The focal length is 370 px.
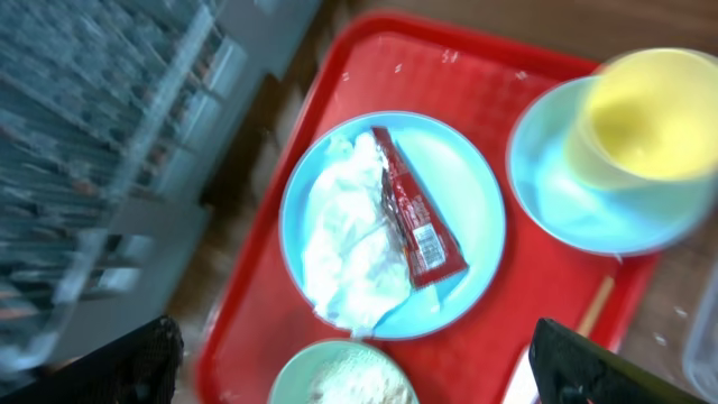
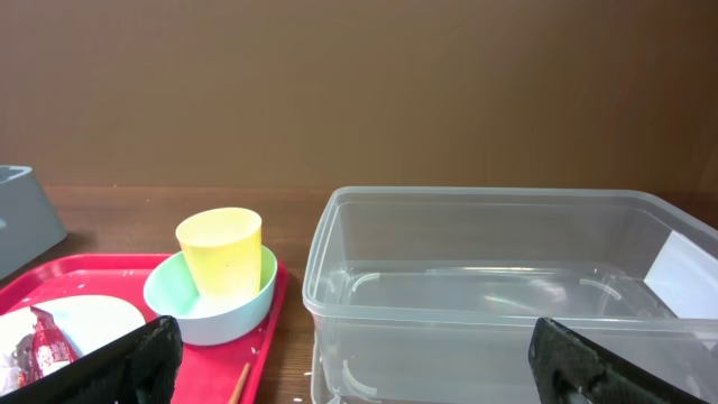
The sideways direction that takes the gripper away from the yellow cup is right.
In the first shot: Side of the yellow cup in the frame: right.
